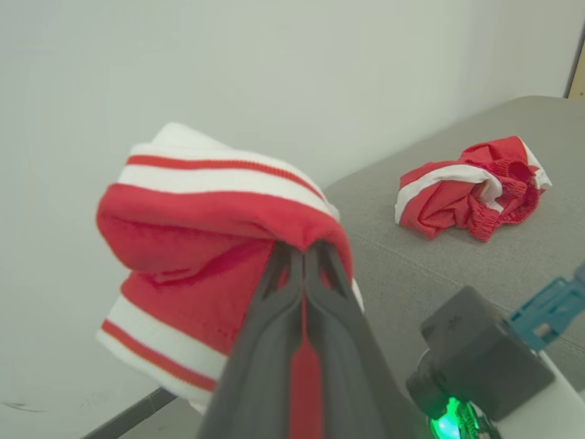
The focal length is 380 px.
Estimate how far from the lens point 534,423 is. Reply in plain English.
Roughly 5.1 inches.

Check: point 77,105 nearer than 40 inches to camera? Yes or no?
Yes

Point 318,94 — depth? Reply in plain English.
Somewhere near 25.2 inches.

Based on this photo, what's the distance between point 102,154 and point 534,423? Reply in plain English.
Around 18.6 inches.

What's the distance from my viewpoint to point 174,243? Reply in plain English.
Approximately 4.3 inches.

I'd like the distance from the camera to point 491,366. Reply in plain English.
Roughly 5.2 inches.

